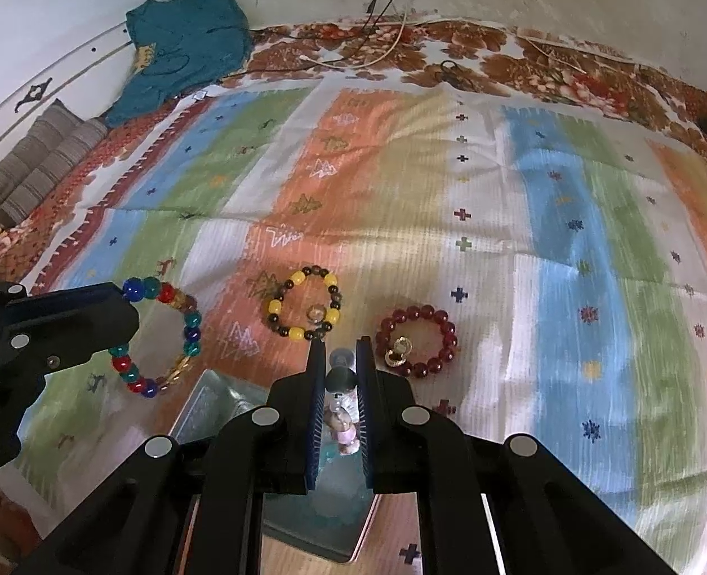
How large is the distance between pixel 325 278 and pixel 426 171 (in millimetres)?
206

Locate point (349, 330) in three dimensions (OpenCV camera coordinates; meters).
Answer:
(-0.004, 0.039, 0.315)

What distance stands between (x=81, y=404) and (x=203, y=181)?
353mm

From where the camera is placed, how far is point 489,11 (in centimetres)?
65.9

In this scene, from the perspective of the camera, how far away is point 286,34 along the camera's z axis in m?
0.80

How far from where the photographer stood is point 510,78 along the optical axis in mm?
606

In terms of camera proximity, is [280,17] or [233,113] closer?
[233,113]

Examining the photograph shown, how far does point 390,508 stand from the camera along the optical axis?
0.21m

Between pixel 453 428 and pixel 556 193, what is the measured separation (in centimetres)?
43.1

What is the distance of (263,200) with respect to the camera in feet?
1.41

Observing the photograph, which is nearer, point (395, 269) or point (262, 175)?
point (395, 269)

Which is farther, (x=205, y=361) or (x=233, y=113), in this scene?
(x=233, y=113)

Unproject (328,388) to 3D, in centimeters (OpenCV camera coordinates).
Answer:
(-0.8, 3.4, 11.4)

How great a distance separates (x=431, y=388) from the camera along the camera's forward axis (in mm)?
273

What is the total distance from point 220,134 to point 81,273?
0.34m

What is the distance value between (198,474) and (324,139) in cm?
50.9

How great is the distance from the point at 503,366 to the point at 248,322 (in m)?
0.24

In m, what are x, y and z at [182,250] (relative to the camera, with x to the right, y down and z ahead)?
(-0.203, -0.042, 0.376)

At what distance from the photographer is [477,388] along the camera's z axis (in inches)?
10.39

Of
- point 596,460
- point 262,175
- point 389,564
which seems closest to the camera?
point 389,564

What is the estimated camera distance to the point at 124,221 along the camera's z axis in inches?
16.99

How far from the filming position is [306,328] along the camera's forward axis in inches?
12.59

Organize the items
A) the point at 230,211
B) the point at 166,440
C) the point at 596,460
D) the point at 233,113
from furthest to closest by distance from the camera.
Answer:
the point at 233,113 → the point at 230,211 → the point at 596,460 → the point at 166,440
